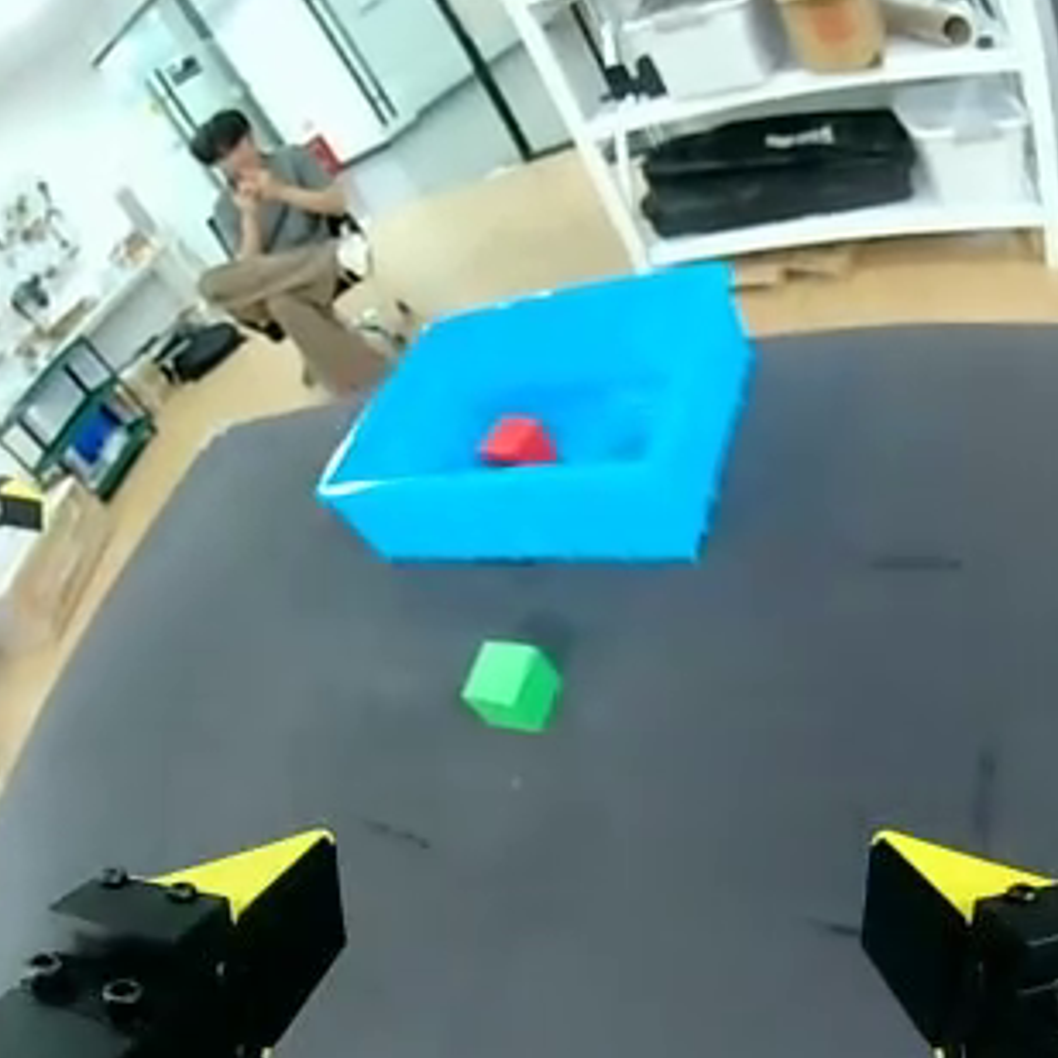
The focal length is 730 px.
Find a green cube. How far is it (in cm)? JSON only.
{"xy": [513, 681], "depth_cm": 32.2}
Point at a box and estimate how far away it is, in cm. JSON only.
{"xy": [547, 516], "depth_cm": 35.7}
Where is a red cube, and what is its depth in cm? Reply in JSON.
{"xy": [513, 434], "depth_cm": 42.2}
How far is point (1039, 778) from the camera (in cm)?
23.4
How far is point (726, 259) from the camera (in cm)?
180.7
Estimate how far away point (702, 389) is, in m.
0.348
